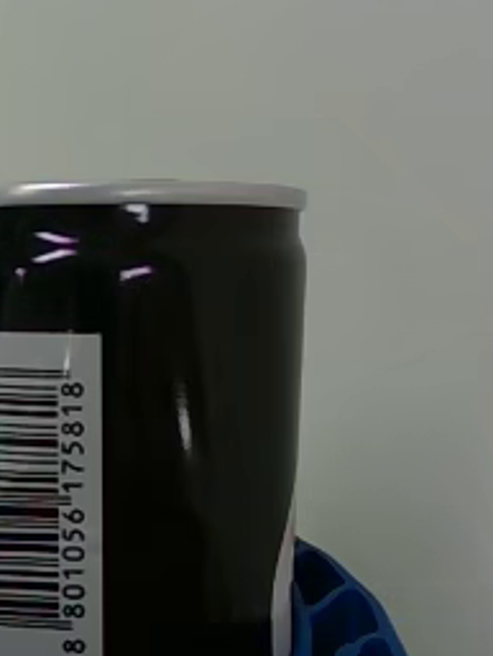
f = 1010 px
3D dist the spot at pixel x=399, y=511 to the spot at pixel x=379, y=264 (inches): 3.1
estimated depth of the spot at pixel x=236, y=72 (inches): 11.5
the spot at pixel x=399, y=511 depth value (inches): 12.5
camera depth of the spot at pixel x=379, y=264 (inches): 11.4
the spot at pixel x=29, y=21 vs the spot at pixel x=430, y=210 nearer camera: spot at pixel x=430, y=210
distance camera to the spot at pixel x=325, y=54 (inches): 10.7
